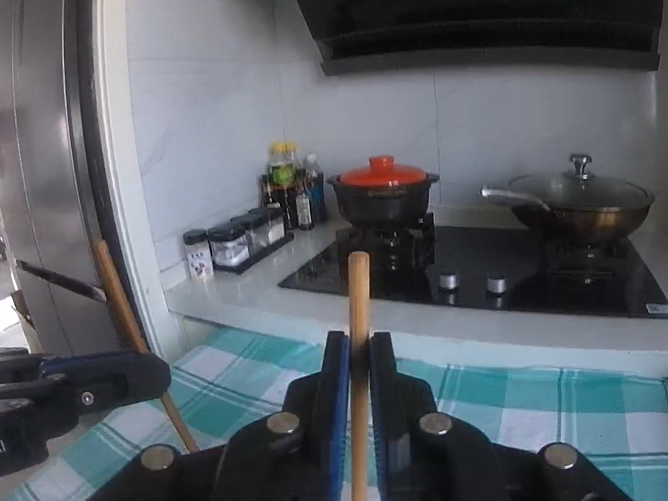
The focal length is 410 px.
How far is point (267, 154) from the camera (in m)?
1.153
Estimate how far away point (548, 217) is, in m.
0.652
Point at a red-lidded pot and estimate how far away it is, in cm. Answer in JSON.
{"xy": [382, 193], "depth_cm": 80.4}
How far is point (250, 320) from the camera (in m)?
0.724
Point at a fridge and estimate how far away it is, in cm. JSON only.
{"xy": [45, 199], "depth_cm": 86.7}
